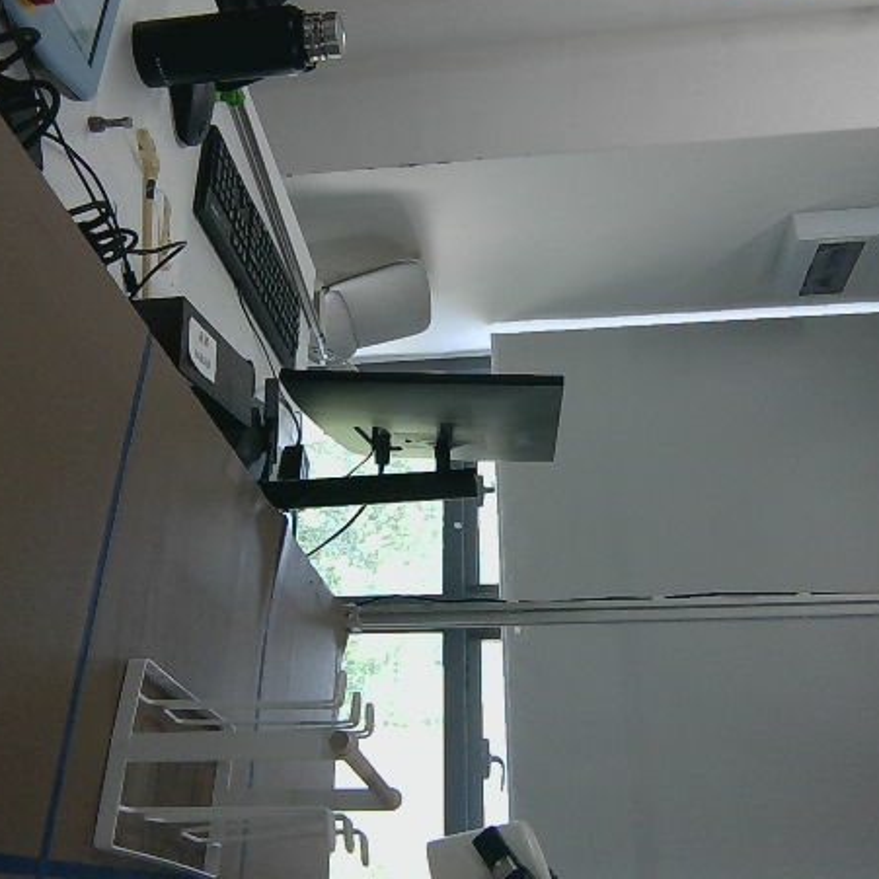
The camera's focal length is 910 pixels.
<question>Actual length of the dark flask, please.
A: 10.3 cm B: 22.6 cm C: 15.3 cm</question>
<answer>B</answer>
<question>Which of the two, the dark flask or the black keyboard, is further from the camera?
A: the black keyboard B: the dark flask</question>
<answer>A</answer>
